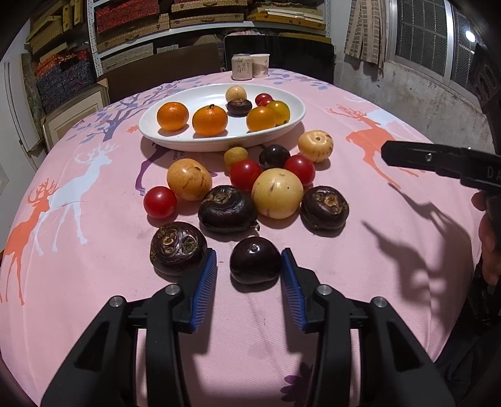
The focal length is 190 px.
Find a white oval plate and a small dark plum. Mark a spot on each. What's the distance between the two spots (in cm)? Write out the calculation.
White oval plate: pixel (219, 145), depth ≈ 19.1 cm
Small dark plum: pixel (255, 265), depth ≈ 10.7 cm
Gap in the image plane ≈ 10.3 cm
Depth gap = 19.1 - 10.7 = 8.4 cm
Total distance = sqrt(gap in the image plane^2 + depth gap^2) = sqrt(10.3^2 + 8.4^2) = 13.3 cm
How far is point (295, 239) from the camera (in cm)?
14.5
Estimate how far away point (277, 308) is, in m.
0.109
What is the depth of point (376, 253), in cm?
12.9
